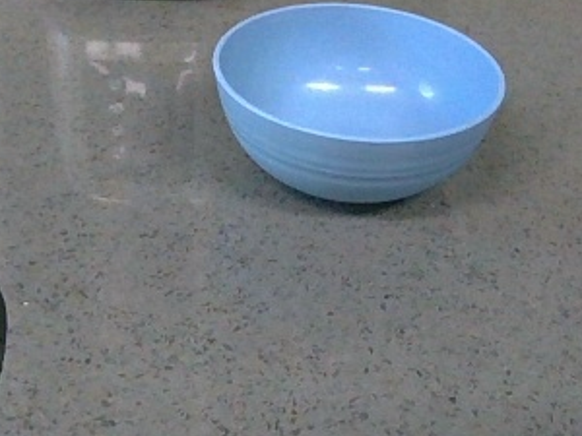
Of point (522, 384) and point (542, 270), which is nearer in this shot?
point (522, 384)

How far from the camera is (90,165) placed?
376mm

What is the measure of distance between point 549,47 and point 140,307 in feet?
1.15

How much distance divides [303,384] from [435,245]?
0.10 m

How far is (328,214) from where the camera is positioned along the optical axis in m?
0.36

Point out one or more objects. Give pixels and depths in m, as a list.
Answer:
- blue bowl (359,101): 0.427 m

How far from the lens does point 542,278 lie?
1.104 feet

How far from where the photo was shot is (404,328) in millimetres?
308

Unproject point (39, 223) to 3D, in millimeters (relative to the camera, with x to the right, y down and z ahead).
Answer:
(-111, 2, 339)

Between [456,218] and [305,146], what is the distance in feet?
0.29

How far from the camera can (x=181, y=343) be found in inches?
11.51

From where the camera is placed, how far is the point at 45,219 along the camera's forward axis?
0.34 meters

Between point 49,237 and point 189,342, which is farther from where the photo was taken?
point 49,237

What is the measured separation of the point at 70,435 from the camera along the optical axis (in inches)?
10.20

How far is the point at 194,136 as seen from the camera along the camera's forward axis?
40.5 cm

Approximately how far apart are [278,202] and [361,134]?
0.08 meters

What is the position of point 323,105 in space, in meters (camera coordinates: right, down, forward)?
(0.017, -0.062, 0.424)

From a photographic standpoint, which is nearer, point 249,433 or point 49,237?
point 249,433
